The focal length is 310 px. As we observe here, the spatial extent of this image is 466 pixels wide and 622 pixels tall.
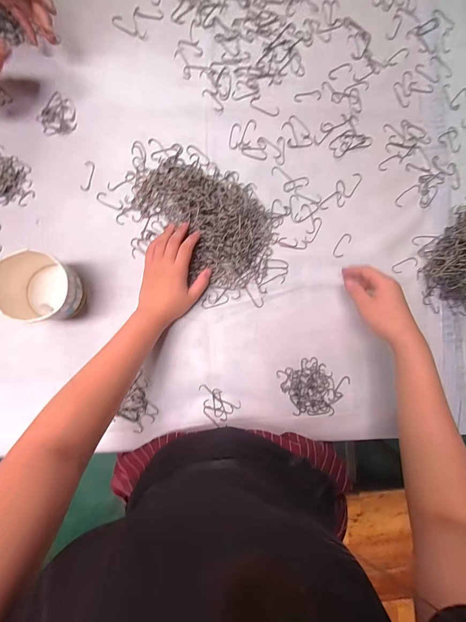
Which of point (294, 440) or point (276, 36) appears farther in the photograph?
point (276, 36)

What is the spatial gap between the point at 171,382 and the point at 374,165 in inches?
18.07

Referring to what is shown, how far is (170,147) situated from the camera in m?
0.474

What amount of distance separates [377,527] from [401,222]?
1.967ft

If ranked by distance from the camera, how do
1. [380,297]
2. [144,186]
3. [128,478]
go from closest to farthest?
[380,297], [128,478], [144,186]

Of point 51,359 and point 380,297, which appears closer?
point 380,297

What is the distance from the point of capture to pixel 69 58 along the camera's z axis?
47.4 cm

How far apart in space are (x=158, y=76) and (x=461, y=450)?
639 mm

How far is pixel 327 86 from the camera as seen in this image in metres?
0.494

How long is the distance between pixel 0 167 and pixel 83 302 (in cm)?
23.8

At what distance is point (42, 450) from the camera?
0.256 metres

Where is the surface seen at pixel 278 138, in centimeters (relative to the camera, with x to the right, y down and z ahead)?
(7.2, -27.1, 48.4)

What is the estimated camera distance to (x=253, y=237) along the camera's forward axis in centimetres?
46.3

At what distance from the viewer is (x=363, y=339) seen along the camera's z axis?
0.468m

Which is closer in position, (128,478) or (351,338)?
(128,478)

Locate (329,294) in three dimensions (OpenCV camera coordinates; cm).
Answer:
(14.7, -2.6, 46.9)

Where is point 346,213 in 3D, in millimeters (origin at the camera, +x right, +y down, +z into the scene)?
(177, -152, 481)

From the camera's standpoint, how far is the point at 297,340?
46.7cm

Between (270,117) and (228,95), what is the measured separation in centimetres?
7.4

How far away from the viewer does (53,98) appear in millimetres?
471

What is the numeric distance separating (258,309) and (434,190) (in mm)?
337

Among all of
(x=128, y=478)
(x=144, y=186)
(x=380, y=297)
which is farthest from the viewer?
(x=144, y=186)

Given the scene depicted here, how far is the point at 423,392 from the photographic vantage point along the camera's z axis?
341mm
